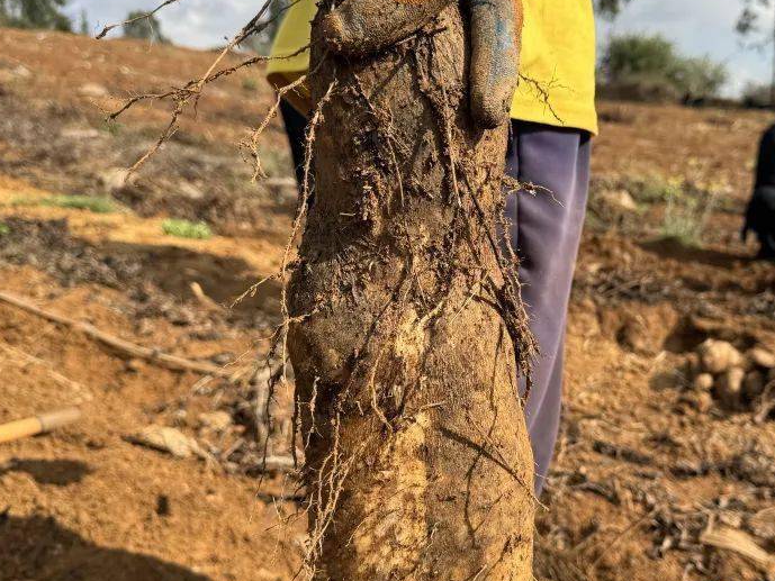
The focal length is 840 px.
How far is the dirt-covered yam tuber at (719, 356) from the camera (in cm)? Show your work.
Endpoints: (697, 356), (742, 357)
Actual size: about 19.9 cm
Size in the image = sqrt((742 - 697)^2 + (357 - 356)^2) = 45 px
Depth = focal length * actual size / size in the image = 840 * 19.9 / 45 = 371.5 cm
